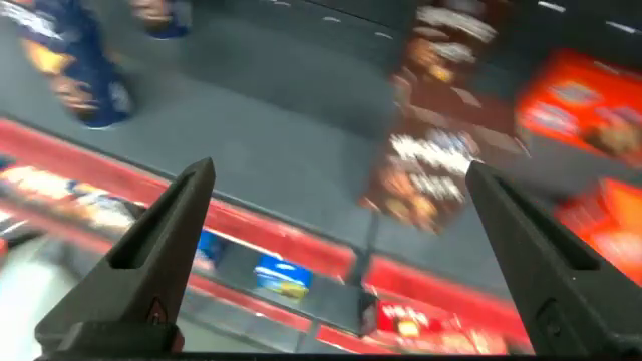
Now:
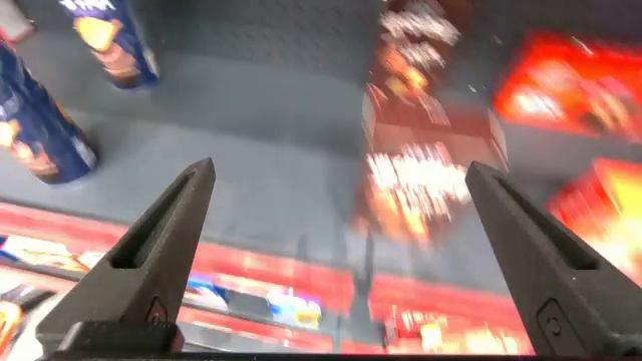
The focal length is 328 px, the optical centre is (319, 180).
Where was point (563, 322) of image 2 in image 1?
on the gripper
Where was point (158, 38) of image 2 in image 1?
out of view
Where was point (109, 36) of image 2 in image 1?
out of view
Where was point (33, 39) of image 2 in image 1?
out of view
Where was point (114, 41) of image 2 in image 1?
out of view
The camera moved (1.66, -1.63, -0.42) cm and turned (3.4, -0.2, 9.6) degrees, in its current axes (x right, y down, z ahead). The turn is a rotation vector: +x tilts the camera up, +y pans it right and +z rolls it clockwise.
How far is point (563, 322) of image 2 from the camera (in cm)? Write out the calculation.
In image 1: it moves with the camera, so can't triangulate
Depth by eye ≈ 7.5 cm
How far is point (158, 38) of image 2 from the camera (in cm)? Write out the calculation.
In image 1: out of view, so can't triangulate
Depth by eye ≈ 49.9 cm
